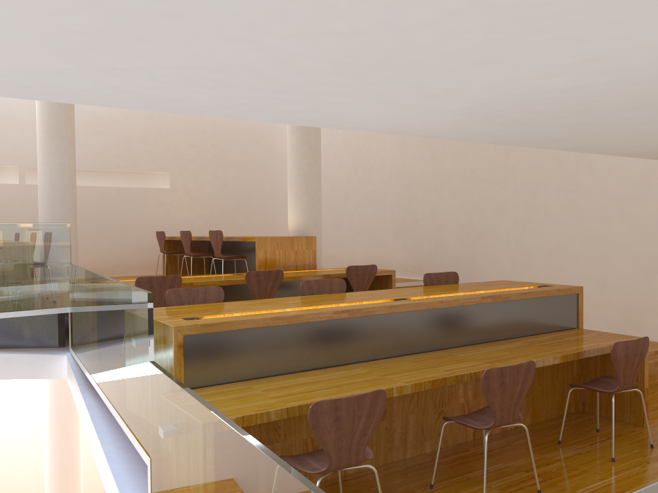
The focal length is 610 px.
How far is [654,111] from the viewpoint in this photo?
1.01m

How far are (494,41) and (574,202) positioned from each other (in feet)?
20.1

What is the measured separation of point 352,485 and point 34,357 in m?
3.46

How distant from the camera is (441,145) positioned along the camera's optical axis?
25.7 ft

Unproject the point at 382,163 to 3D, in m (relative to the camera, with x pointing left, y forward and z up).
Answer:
(-0.78, 8.84, 1.19)

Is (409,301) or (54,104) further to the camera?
(54,104)

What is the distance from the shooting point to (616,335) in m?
4.33

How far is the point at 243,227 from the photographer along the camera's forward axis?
10573mm

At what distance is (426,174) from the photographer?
26.6 feet

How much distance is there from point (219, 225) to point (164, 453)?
311 inches

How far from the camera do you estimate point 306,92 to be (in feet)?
2.72

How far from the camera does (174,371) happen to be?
114 inches

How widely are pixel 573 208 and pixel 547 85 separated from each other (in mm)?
5912

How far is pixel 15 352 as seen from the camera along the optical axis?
5340mm

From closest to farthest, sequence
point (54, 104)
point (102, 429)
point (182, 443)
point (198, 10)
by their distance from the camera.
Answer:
1. point (198, 10)
2. point (182, 443)
3. point (102, 429)
4. point (54, 104)

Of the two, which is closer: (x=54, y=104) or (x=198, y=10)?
(x=198, y=10)

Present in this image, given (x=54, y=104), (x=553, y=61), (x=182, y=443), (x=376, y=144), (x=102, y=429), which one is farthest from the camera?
(x=376, y=144)

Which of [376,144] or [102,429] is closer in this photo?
[102,429]

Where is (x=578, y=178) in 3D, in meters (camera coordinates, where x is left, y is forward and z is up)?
(-2.52, 6.24, 0.68)

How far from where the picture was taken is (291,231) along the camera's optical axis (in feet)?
24.9

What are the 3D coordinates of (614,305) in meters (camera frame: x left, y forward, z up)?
(-2.75, 5.96, -0.57)

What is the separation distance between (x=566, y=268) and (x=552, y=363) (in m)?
3.02

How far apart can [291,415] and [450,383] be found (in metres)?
0.95
